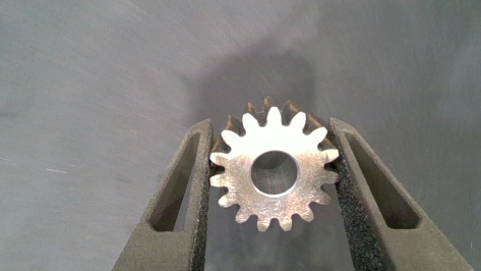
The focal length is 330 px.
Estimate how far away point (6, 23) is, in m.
0.151
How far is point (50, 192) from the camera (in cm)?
16.5
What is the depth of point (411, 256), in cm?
6.9
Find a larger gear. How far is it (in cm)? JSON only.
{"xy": [276, 174], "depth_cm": 12.0}
